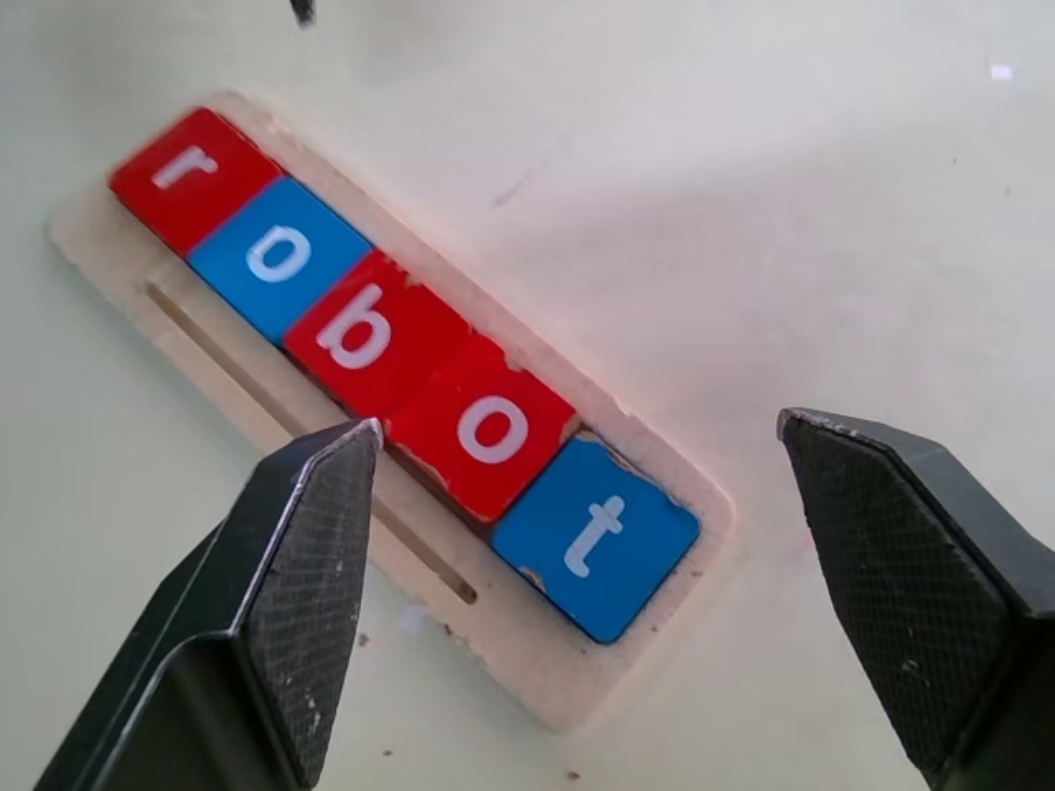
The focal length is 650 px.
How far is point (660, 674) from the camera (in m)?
0.133
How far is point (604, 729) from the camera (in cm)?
13.0
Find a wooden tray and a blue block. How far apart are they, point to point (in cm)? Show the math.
Wooden tray: pixel (521, 641), depth ≈ 13.3 cm
Blue block: pixel (595, 534), depth ≈ 13.2 cm
Difference across the image ≈ 2.7 cm
Depth difference = 13.3 - 13.2 = 0.1 cm
Total distance = √(difference across the image² + depth difference²) = √(2.7² + 0.1²) = 2.7 cm
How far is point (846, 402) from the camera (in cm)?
15.1
